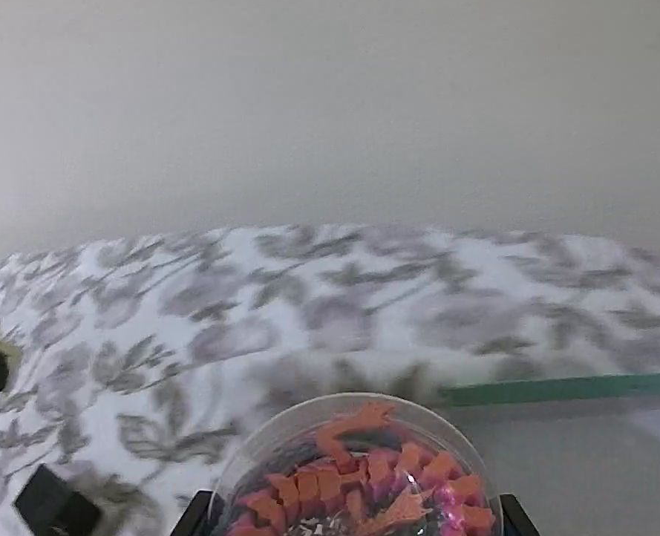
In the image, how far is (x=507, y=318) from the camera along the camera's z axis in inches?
10.99

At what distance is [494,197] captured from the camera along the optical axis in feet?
1.189

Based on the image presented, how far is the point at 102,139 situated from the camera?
45.1 cm

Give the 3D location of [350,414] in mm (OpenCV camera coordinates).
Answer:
(5, 36, 108)

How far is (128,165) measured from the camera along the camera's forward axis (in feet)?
1.510

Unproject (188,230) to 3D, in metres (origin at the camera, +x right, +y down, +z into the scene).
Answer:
(-0.152, -0.045, 0.479)

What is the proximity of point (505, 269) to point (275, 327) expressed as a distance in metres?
0.171

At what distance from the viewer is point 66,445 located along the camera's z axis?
0.881 feet

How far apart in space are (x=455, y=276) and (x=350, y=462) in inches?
9.49

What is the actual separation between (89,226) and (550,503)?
557mm

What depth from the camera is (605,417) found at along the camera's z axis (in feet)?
0.668

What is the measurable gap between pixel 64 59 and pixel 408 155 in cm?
37.7

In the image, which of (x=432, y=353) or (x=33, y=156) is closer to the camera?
(x=432, y=353)

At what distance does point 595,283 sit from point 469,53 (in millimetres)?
193

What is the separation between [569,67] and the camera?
28.8 centimetres

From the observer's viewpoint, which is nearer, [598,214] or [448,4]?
[448,4]

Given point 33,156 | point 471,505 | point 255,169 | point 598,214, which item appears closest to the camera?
point 471,505

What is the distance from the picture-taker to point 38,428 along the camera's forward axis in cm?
28.6

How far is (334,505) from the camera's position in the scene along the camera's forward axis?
0.301ft

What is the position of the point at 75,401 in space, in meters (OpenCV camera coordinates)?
(-0.197, 0.091, 0.301)

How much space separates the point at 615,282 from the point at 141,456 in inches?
13.59

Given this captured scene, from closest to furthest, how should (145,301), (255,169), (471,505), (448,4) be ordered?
1. (471,505)
2. (448,4)
3. (145,301)
4. (255,169)

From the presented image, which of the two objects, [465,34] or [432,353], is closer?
[432,353]
